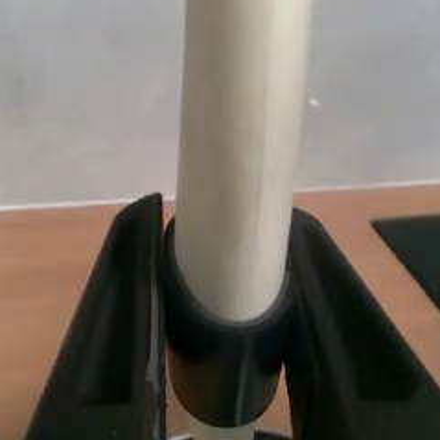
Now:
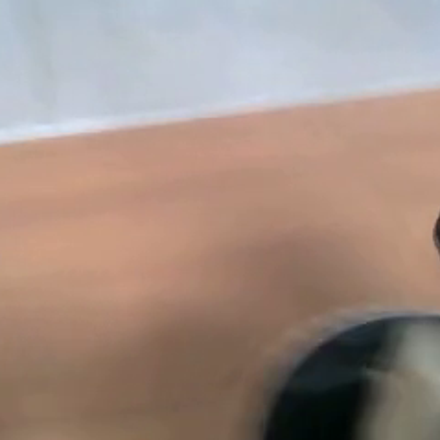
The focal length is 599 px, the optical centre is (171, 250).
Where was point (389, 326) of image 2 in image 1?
moved
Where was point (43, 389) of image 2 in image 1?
out of view
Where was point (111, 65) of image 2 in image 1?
[9, 144]
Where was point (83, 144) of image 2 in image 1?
out of view
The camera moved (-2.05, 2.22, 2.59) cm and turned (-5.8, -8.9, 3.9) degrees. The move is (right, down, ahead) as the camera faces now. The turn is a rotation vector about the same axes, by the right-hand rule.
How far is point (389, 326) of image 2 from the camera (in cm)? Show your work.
Same point in image 1: it moved, so can't triangulate
Estimated depth ≈ 23.0 cm
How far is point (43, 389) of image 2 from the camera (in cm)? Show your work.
Same point in image 1: out of view, so can't triangulate
Estimated depth ≈ 43.1 cm
